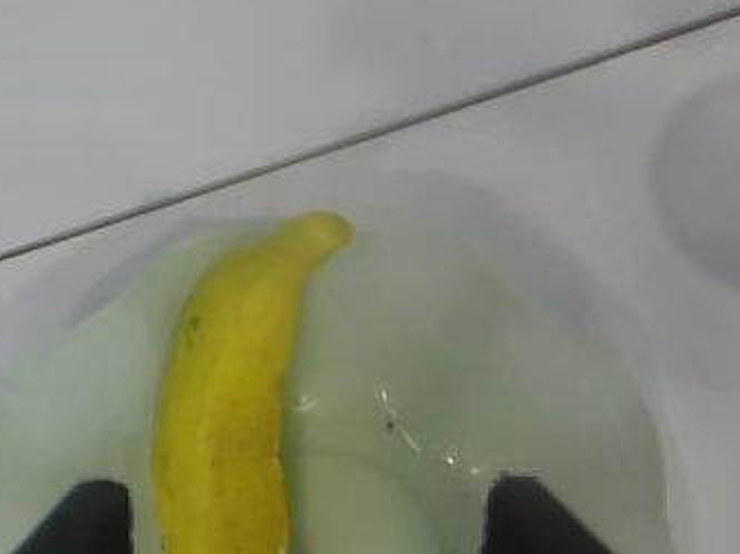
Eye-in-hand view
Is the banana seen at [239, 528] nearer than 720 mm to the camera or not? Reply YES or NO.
YES
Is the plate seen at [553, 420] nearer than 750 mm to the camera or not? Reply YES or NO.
YES
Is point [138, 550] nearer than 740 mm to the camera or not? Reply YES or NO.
YES
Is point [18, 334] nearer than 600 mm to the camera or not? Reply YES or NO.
YES
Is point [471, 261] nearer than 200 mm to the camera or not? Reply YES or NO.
NO
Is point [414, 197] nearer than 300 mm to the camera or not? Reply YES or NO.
NO
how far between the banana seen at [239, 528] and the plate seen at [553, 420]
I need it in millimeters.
approximately 103 mm
